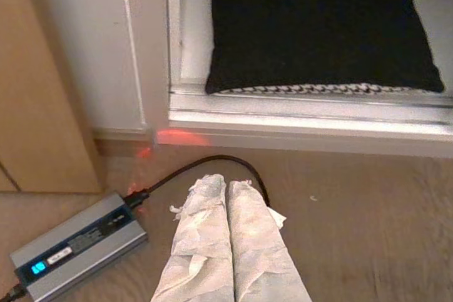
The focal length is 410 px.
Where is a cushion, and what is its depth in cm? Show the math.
Location: (319, 34)
Edge pixels: (213, 35), (426, 35)
Size in the image = 426 − 213 = 213 px
Physical size ≈ 40.7 cm
Distance = focal length × physical size / size in the image = 410 × 40.7 / 213 = 78.3 cm
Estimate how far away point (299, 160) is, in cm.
84.1
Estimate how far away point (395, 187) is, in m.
0.82
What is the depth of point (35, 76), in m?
0.50
